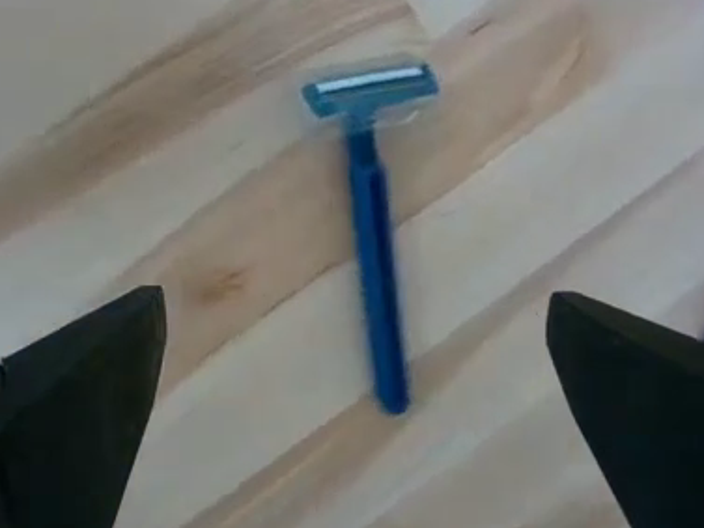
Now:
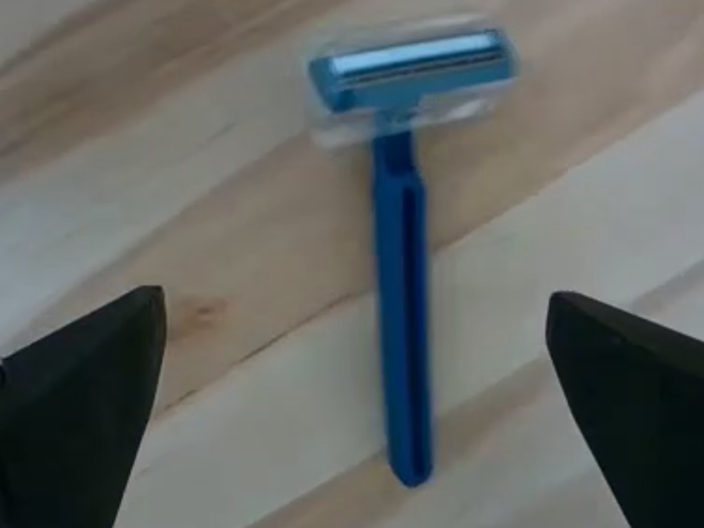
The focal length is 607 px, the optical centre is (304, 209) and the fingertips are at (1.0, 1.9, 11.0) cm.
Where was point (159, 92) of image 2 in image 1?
[198, 115]
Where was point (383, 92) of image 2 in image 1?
[352, 103]
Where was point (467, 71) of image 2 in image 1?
[408, 89]
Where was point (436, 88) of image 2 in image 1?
[387, 101]
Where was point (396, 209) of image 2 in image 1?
[366, 193]
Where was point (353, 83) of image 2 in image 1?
[332, 97]
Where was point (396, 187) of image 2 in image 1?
[365, 176]
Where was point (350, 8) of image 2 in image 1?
[325, 54]
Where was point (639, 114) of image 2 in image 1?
[531, 121]
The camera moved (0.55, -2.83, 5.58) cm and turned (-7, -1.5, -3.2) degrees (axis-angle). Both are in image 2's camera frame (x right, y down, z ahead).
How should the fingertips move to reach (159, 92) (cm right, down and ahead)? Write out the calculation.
Same point in image 1: (198, 115)
Lens distortion: small
With the camera's turn undone = (198, 115) rotated by (7, 1.5, 3.2) degrees = (219, 32)
Parallax in x = 219 − 159 = 60 px
Pixels from centre = 219 − 304 = -85 px
Depth = (focal length × move right − pixels from centre × move ahead) ÷ parallax = (607 × 0.55 − (-85) × 5.58) ÷ 60 = (333.85 − (-474.3)) ÷ 60 = 808.15 ÷ 60 = 13.5 cm
Right of the camera = (x − centre x) × depth ÷ focal length = (159 − 304) × 13.5 ÷ 607 = -3.2 cm
Down from the camera = (y − centre y) × depth ÷ focal length = (92 − 209) × 13.5 ÷ 607 = -2.6 cm
Offset = (right, down, depth) − fingertips = (-3.2, -2.6, 13.5) − (1.0, 1.9, 11.0) = (-4.2, -4.5, 2.5) cm
Between the fingers? no
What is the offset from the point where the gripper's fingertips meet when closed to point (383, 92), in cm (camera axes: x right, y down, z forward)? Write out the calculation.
Same point in image 1: (352, 103)
Lens distortion: small
With the camera's turn undone = (352, 103) rotated by (7, 1.5, 3.2) degrees = (378, 28)
Parallax in y = 28 − 92 = -64 px
Pixels from centre = 28 − 209 = -181 px
Depth = (focal length × move down − pixels from centre × move ahead) ÷ parallax = (607 × (-2.83) − (-181) × 5.58) ÷ (-64) = (-1717.81 − (-1009.98)) ÷ (-64) = -707.83 ÷ (-64) = 11.1 cm
Right of the camera = (x − centre x) × depth ÷ focal length = (383 − 304) × 11.1 ÷ 607 = 1.4 cm
Down from the camera = (y − centre y) × depth ÷ focal length = (92 − 209) × 11.1 ÷ 607 = -2.1 cm
Offset = (right, down, depth) − fingertips = (1.4, -2.1, 11.1) − (1.0, 1.9, 11.0) = (0.4, -4.0, 0.1) cm
Between the fingers? no
